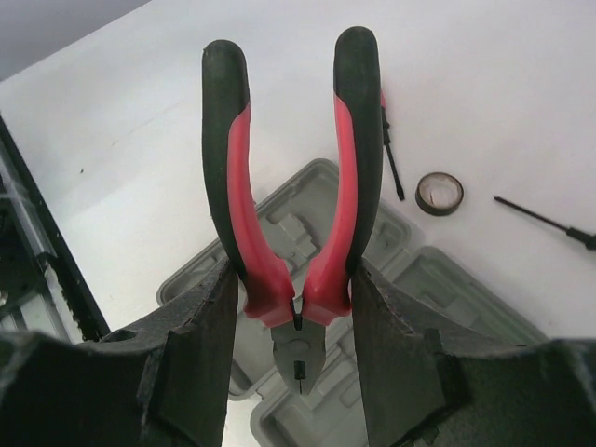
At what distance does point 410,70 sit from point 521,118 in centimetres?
13.3

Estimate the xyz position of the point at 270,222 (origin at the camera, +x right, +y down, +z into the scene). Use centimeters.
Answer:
(-2.9, -0.1, 34.5)

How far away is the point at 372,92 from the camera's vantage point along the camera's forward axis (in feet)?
0.332

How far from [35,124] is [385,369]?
0.535 metres

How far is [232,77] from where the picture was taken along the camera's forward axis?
0.099 meters

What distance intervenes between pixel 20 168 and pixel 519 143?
55.7 centimetres

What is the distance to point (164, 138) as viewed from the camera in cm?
42.0

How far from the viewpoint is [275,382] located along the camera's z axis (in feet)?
0.888

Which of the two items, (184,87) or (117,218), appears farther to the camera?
(184,87)

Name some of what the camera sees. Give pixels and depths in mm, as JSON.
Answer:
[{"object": "case", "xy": [447, 289], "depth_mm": 299}, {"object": "red-handled pliers", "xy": [243, 205], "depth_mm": 118}]

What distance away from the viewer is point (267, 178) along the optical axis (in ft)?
1.245

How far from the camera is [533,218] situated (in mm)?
328

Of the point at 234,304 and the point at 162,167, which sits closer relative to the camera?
the point at 234,304

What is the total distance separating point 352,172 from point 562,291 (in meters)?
0.282

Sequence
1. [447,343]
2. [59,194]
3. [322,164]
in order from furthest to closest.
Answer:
[59,194]
[322,164]
[447,343]

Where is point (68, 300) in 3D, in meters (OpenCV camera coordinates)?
(-0.221, 0.073, 0.342)

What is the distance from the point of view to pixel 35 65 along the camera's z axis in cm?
50.9

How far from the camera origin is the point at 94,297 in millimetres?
340
